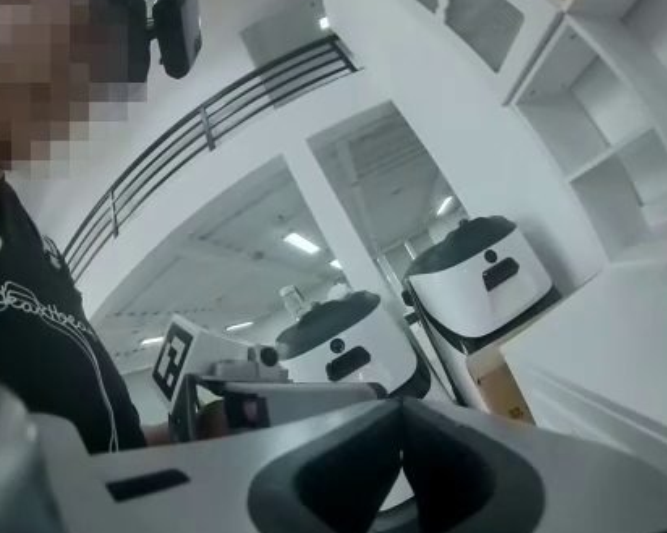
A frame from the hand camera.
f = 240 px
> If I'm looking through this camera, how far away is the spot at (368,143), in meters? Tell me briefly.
Its depth is about 2.59 metres.
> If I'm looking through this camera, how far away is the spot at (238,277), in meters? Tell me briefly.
Its depth is about 4.21 metres.
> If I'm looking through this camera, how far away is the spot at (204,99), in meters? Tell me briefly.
Its depth is about 2.45 metres.
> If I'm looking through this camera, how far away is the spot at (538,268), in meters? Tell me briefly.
Its depth is about 0.75 metres.
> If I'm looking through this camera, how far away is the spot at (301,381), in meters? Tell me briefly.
Its depth is about 0.86 metres.
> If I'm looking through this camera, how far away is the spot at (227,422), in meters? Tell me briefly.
Its depth is about 0.15 metres.
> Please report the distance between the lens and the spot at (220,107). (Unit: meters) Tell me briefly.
It's roughly 2.35 metres from the lens.
